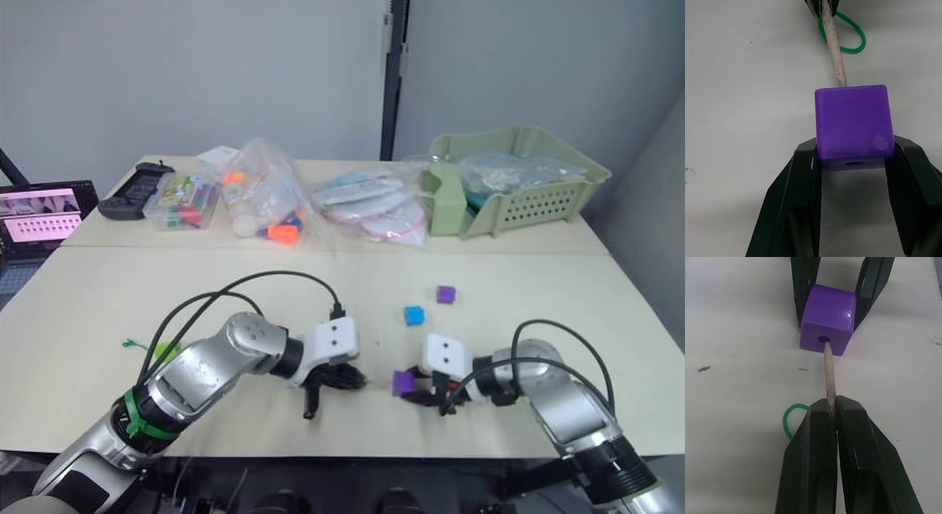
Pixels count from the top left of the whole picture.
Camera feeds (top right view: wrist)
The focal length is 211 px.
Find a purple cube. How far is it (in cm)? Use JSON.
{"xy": [854, 124], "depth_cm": 7.8}
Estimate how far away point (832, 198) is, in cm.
9.0
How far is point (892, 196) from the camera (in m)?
0.081
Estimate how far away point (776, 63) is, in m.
0.115
